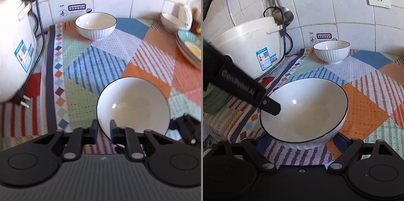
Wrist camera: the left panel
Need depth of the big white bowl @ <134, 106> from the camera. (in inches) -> 7.6 in
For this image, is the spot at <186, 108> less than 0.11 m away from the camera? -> No
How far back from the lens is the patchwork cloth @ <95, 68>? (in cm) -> 27.1 cm
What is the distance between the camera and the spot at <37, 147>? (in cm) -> 6.4 cm
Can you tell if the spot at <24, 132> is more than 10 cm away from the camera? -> Yes
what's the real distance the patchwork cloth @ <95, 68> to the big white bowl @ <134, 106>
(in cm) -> 13.7 cm
